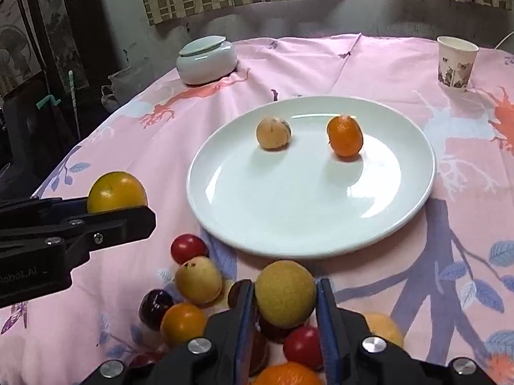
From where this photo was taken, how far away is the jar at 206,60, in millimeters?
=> 556 millimeters
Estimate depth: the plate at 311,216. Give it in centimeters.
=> 27.8 centimeters
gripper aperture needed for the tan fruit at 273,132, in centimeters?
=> 4.2 centimeters
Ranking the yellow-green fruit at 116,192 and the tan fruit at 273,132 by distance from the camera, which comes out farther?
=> The tan fruit
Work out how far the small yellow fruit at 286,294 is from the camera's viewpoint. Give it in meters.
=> 0.106 meters
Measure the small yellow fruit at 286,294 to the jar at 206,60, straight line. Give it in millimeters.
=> 595 millimeters
